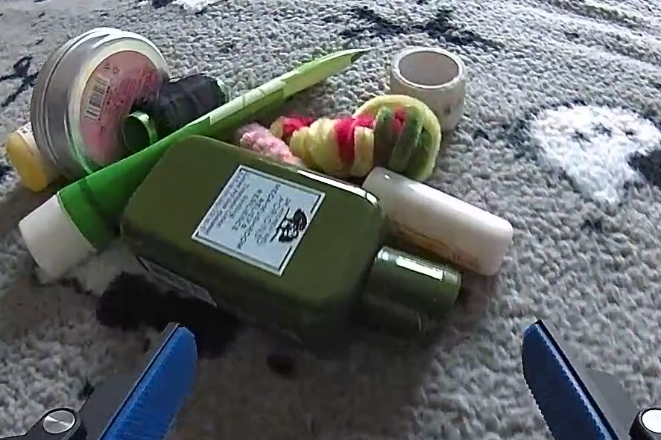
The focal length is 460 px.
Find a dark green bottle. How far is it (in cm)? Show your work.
Position in the image: (252, 231)
Opposite edges: (263, 326), (321, 175)
Apparent size = √((321 − 263)² + (326 − 175)²) = 162 px
True size ≈ 4.9 cm
Distance = focal length × true size ÷ apparent size = 460 × 4.9 ÷ 162 = 13.9 cm
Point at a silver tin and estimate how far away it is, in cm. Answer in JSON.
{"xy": [96, 97], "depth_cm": 15.7}
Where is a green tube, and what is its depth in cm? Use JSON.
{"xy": [103, 196], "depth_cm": 14.7}
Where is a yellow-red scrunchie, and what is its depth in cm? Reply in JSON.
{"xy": [364, 138], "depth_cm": 15.9}
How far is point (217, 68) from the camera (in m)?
0.24
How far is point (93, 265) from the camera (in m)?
0.16
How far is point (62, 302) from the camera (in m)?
0.14
